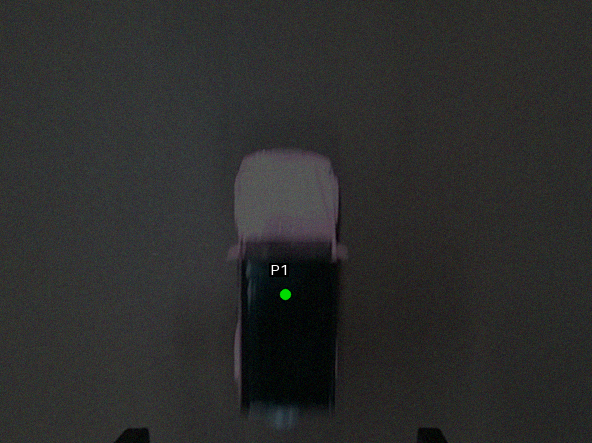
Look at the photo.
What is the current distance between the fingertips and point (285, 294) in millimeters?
around 57 millimetres
